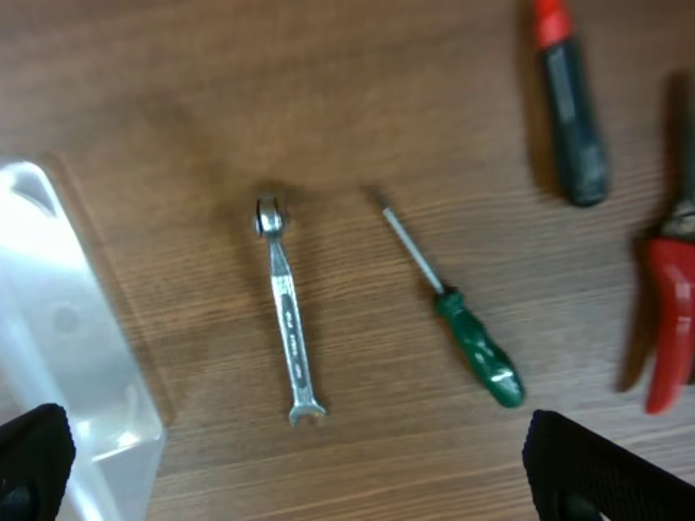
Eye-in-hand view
I'd like to know which is nearer the camera: the surface at (474,421) or the surface at (484,62).
The surface at (484,62)
Is the surface at (375,450) less than 20 in out from the lens? Yes or no?
Yes
How far away does the surface at (485,361) sit from the point where this was shot?
9.6 in
Verify: the surface at (436,39) has smaller depth from the camera than the surface at (426,359). Yes or no?
Yes
i need the depth for the surface at (388,485)
10.7 in
